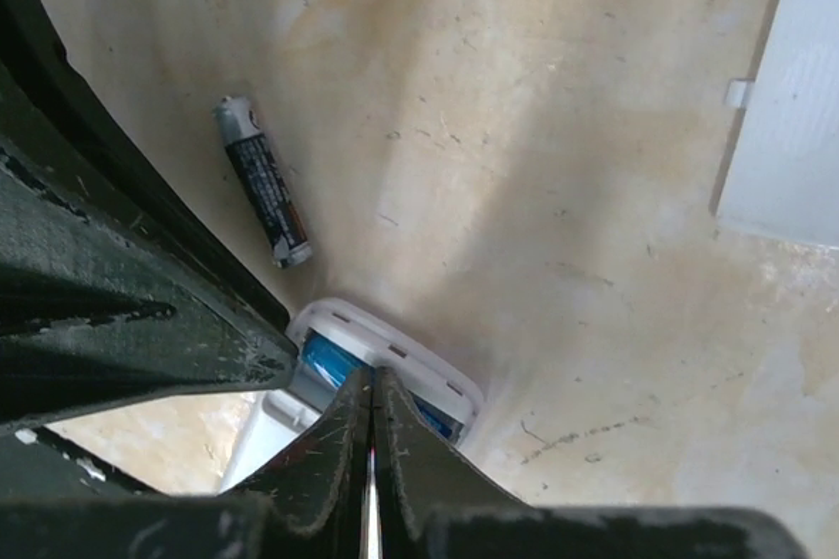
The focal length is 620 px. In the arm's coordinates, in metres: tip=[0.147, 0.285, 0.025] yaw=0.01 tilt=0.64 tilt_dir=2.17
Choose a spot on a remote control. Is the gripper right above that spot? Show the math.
Remote control: pixel (394, 344)
Spot straight below the gripper: (395, 356)
Offset right in the picture: about 0.003 m
Offset up in the picture: about 0.007 m
Picture right, in the arm's axes = (cos(yaw), sin(yaw)) = (cos(0.01), sin(0.01)) = (1.000, 0.010)
Picture up, in the arm's axes = (-sin(yaw), cos(yaw)) = (-0.010, 1.000)
Move = offset right * picture right + offset up * picture up = 0.003 * (1.000, 0.010) + 0.007 * (-0.010, 1.000) = (0.003, 0.007) m
Goal = tip + move = (0.147, 0.285) + (0.003, 0.007) = (0.150, 0.292) m
Length of the move = sqrt(0.003^2 + 0.007^2) = 0.008 m
Lined up (within 0.02 m)? 0.008 < 0.02, so yes
